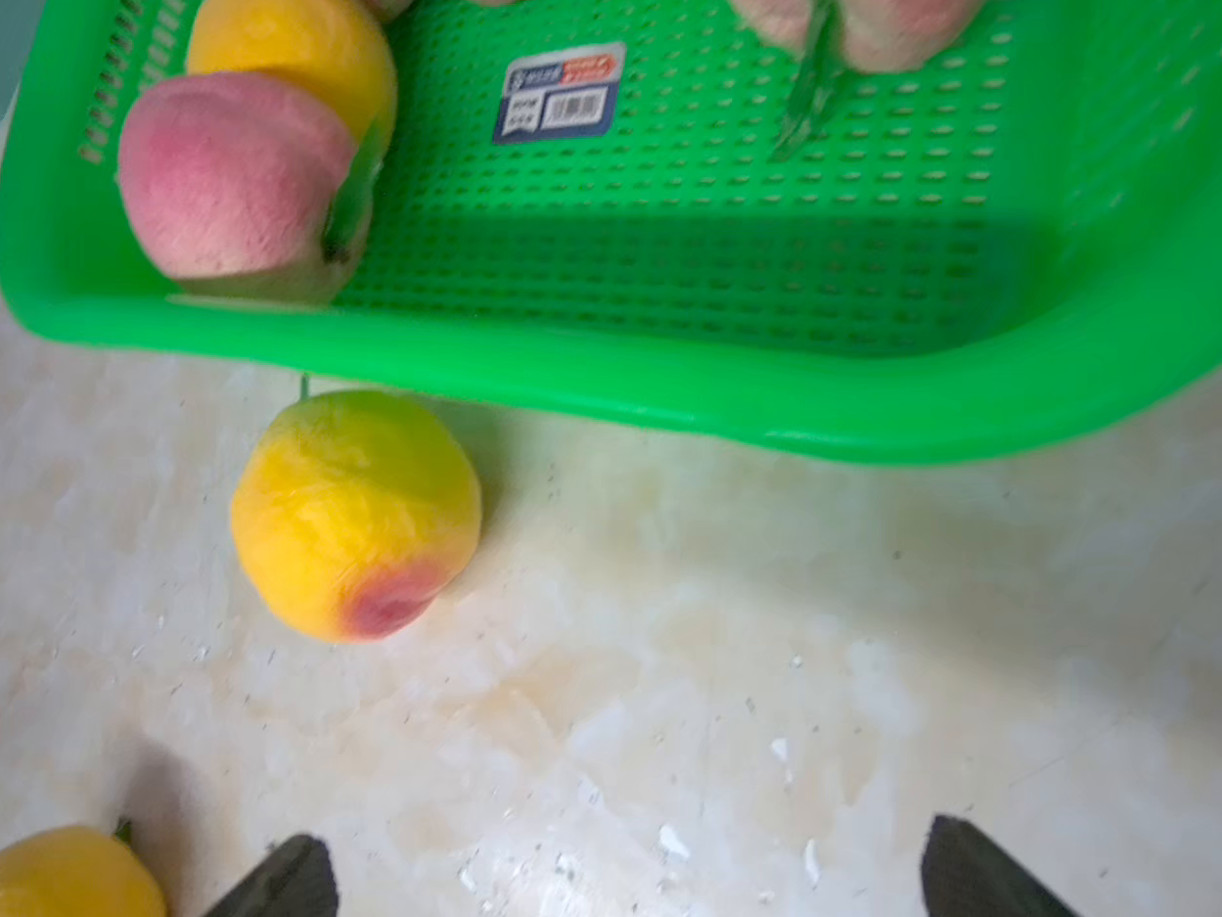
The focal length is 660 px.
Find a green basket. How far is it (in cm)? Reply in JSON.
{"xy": [703, 260], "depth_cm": 22.3}
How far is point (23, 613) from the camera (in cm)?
37.3
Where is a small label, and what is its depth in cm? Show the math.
Pixel: (561, 89)
Endpoints: (556, 52), (563, 138)
Size in pixels = √((563 - 556)² + (138 - 52)²) = 86 px
Actual size ≈ 3.5 cm
Depth = focal length × actual size / size in pixels = 660 × 3.5 / 86 = 26.9 cm
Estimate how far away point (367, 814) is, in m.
0.252
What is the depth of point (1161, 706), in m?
0.158
